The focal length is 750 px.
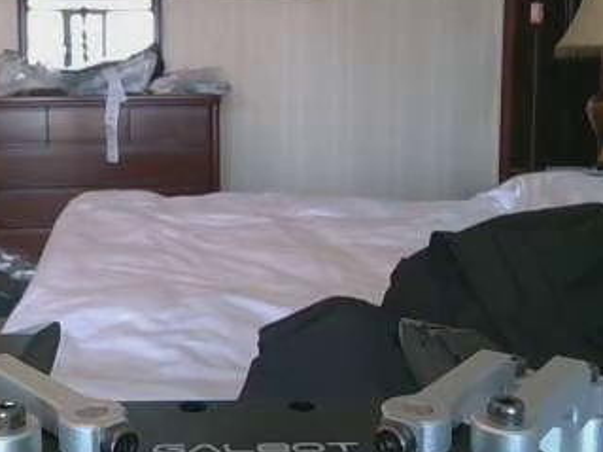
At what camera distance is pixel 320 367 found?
1.439 feet

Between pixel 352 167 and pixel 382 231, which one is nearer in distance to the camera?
pixel 382 231

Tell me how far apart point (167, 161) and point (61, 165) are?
472 mm

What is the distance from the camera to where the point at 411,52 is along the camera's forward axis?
3996 millimetres

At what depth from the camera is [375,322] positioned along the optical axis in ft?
1.497

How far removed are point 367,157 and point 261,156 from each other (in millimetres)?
571

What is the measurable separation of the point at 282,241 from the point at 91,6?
2.644 meters

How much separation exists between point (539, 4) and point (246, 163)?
1.720 meters

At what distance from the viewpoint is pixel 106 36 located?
3.554m

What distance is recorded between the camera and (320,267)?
1.100 metres

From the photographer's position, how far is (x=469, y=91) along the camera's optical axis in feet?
13.480

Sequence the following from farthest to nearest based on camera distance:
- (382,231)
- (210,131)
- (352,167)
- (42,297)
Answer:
(352,167) > (210,131) > (382,231) > (42,297)

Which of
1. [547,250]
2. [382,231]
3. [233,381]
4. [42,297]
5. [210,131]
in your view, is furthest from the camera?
[210,131]

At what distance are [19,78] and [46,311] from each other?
2.547 metres

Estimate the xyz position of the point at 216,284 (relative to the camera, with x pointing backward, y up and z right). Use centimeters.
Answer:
(-99.1, -7.7, -11.4)

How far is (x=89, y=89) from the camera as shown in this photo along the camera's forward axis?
3.208 meters

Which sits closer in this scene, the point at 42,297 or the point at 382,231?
the point at 42,297

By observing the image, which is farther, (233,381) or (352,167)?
(352,167)

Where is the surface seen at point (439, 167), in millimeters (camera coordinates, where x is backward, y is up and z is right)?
(-4142, 323, 729)

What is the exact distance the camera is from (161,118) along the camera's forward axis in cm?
325.7

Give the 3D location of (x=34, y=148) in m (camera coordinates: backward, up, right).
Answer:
(-3.145, 0.339, -1.172)

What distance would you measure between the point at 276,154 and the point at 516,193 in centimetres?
204.0

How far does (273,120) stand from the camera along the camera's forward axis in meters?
3.882
